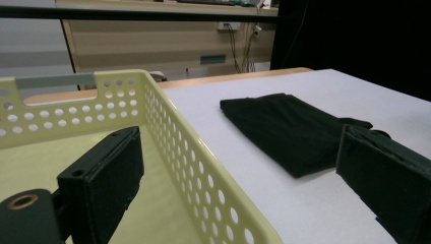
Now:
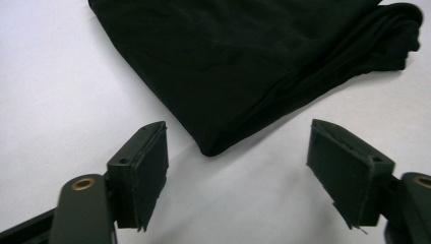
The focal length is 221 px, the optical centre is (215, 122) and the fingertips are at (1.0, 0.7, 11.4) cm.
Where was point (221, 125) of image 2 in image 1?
[303, 162]
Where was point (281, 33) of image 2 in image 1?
[321, 133]
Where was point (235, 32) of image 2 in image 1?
[299, 130]
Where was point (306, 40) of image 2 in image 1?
[335, 137]
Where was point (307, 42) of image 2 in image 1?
[335, 138]
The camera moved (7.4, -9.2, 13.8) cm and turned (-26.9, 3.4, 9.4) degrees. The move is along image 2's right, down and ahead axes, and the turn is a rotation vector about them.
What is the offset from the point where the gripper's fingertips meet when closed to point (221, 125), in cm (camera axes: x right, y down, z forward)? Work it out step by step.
In image 1: (303, 162)
Lens distortion: small
With the camera's turn undone = (303, 162) rotated by (26.9, -3.4, -9.4) degrees = (288, 42)
Disparity in y = 42 - 125 = -83 px
Pixels from centre = 42 - 122 = -80 px
Depth = (focal length · move down - pixels from centre · move ahead) / disparity = (221 · (-9.2) - (-80) · 13.8) / (-83) = (-2033.2 - (-1104)) / (-83) = -929.2 / (-83) = 11.2 cm
Right of the camera = (x - centre x) · depth / focal length = (221 - 215) · 11.2 / 221 = 0.3 cm
Down from the camera = (y - centre y) · depth / focal length = (125 - 122) · 11.2 / 221 = 0.2 cm
From the fingertips = (right, down, depth) - fingertips = (0.3, 0.2, 11.2) - (1.0, 0.7, 11.4) = (-0.7, -0.5, -0.2) cm
Would closing now pinch that exact spot? yes
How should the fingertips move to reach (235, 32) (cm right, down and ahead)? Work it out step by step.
In image 1: (299, 130)
Lens distortion: small
With the camera's turn undone = (299, 130) rotated by (26.9, -3.4, -9.4) degrees = (284, 6)
Disparity in x = 284 - 235 = 49 px
Pixels from centre = 284 - 215 = 69 px
Depth = (focal length · move right - pixels from centre · move ahead) / disparity = (221 · 7.4 - 69 · 13.8) / 49 = (1635.4 - 952.2) / 49 = 683.2 / 49 = 13.9 cm
Right of the camera = (x - centre x) · depth / focal length = (235 - 215) · 13.9 / 221 = 1.3 cm
Down from the camera = (y - centre y) · depth / focal length = (32 - 122) · 13.9 / 221 = -5.7 cm
From the fingertips = (right, down, depth) - fingertips = (1.3, -5.7, 13.9) - (1.0, 0.7, 11.4) = (0.3, -6.4, 2.5) cm
Would closing now pinch that exact spot? no
